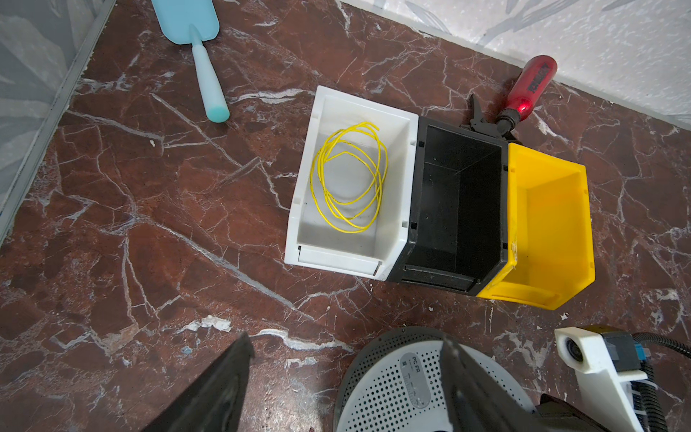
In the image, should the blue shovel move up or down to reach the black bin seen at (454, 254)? down
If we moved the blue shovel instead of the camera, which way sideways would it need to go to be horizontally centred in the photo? right
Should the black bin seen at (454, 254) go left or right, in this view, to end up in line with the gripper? left
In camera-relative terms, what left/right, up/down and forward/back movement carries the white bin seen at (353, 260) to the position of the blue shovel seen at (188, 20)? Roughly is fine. left: 215 mm, up: 286 mm, forward: 44 mm
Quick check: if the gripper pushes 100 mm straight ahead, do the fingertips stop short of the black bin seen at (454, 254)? yes
